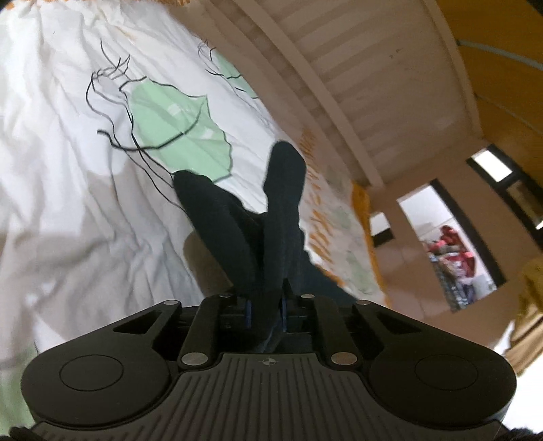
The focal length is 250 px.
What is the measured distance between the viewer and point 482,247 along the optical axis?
2.603 ft

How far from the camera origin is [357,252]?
2.802 ft

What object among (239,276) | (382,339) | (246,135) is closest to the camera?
(382,339)

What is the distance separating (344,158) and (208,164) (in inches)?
42.19

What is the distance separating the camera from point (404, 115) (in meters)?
1.097

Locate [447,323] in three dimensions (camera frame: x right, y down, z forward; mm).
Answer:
(684, 365, 738)

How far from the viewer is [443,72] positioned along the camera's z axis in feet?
2.906

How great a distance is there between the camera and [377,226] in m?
1.272

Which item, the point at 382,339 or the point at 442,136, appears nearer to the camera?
the point at 382,339

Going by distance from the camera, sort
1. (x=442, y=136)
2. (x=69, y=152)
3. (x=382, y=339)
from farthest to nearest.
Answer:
(x=442, y=136) > (x=69, y=152) > (x=382, y=339)

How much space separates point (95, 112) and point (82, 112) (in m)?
0.016

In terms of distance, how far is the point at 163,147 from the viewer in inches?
11.84

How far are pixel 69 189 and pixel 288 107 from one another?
97.6 centimetres

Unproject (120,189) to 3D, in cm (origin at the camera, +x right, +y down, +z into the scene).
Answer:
(-14.2, -3.7, 21.1)

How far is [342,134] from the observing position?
1.173 metres

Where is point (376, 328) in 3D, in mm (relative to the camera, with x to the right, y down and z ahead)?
(36, 33, 74)

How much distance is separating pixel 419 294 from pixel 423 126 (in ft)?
2.931

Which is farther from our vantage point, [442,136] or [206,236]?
[442,136]

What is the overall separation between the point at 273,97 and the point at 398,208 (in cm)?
86.3

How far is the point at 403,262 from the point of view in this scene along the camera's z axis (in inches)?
41.20

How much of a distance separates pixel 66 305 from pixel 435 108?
1.551m

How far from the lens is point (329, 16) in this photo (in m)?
0.796

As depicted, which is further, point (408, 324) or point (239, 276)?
point (239, 276)
